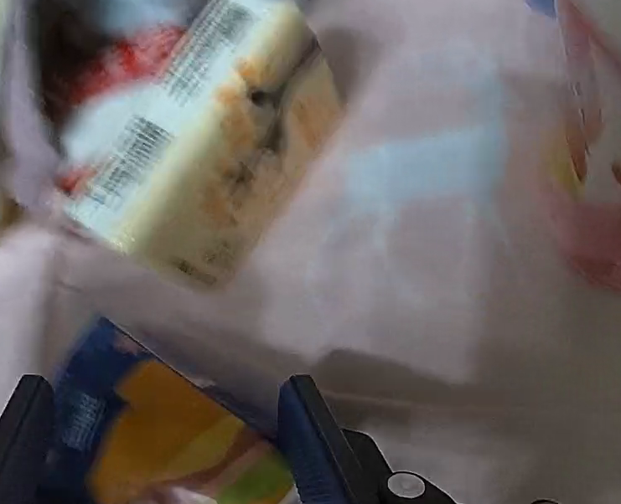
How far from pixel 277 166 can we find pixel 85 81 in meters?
0.06

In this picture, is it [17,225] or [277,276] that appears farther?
[17,225]

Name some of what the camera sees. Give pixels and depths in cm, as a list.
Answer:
- cream tissue pack (211, 150): 10.6 cm
- packet (169, 451): 10.6 cm

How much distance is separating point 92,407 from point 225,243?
0.05 meters

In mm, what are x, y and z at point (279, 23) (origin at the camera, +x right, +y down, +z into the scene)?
(-4, -48, 102)

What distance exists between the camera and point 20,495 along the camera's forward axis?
7.5 centimetres

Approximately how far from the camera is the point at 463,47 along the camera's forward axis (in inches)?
5.63

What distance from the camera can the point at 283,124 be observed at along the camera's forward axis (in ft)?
0.40

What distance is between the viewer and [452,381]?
0.12m

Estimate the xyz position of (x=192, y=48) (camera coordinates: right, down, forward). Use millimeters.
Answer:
(-24, -44, 104)

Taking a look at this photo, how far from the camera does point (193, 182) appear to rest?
0.11 m

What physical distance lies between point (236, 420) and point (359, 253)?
0.172 feet

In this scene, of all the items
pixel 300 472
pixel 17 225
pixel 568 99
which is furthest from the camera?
pixel 17 225

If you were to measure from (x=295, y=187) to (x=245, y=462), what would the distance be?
75 millimetres

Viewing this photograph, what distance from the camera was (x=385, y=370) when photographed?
12.3 centimetres

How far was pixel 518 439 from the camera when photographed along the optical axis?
0.357ft

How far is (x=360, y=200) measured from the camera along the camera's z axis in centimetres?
13.8

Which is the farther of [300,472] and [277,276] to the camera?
[277,276]
